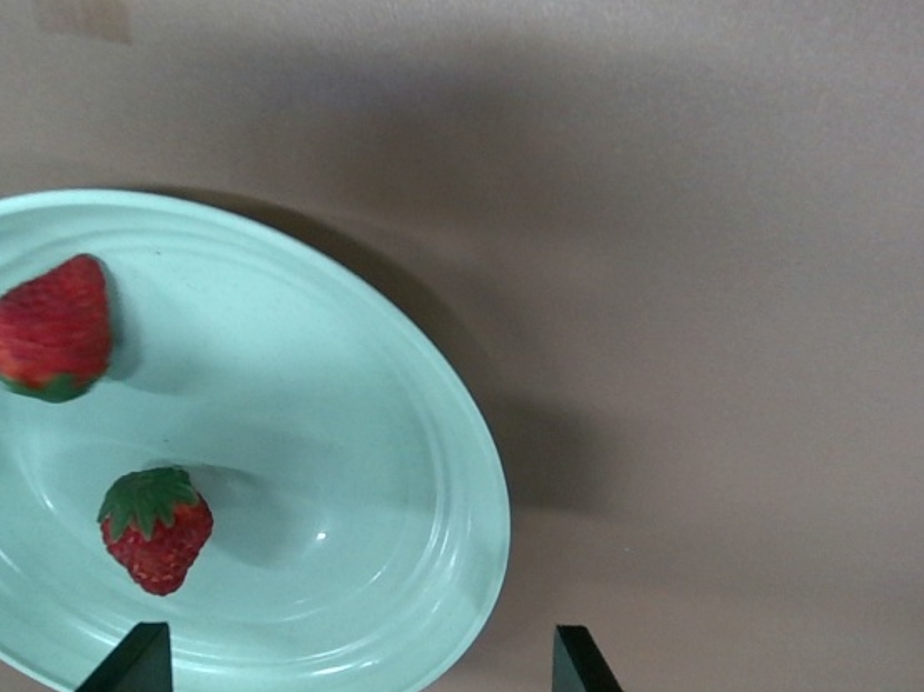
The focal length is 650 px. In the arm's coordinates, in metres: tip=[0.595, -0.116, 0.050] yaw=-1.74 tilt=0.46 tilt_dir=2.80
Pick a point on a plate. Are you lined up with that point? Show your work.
Plate: at (331, 437)
Where the gripper would land: (385, 505)
Gap right in the image ≈ -0.016 m
Gap up in the image ≈ 0.024 m
Image right, in the arm's axes = (cos(yaw), sin(yaw)) = (cos(-1.74), sin(-1.74)) = (-0.168, -0.986)
Image up, in the arm's axes = (-sin(yaw), cos(yaw)) = (0.986, -0.168)
Move = gap right × image right + gap up × image up = -0.016 × (-0.168, -0.986) + 0.024 × (0.986, -0.168) = (0.026, 0.012) m
New position = tip + move = (0.595, -0.116) + (0.026, 0.012) = (0.621, -0.104) m
Length of the move = √(0.026² + 0.012²) = 0.029 m
Lined up (within 0.02 m)? 0.029 ≥ 0.02, so no
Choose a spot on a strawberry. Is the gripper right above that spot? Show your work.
Strawberry: at (45, 329)
Where the gripper would land: (385, 505)
Gap right in the image ≈ -0.085 m
Gap up in the image ≈ 0.068 m
Image right, in the arm's axes = (cos(yaw), sin(yaw)) = (cos(-1.74), sin(-1.74)) = (-0.168, -0.986)
Image up, in the arm's axes = (-sin(yaw), cos(yaw)) = (0.986, -0.168)
Move = gap right × image right + gap up × image up = -0.085 × (-0.168, -0.986) + 0.068 × (0.986, -0.168) = (0.081, 0.072) m
New position = tip + move = (0.595, -0.116) + (0.081, 0.072) = (0.676, -0.044) m
Length of the move = √(0.081² + 0.072²) = 0.108 m
Lined up (within 0.02 m)? 0.108 ≥ 0.02, so no
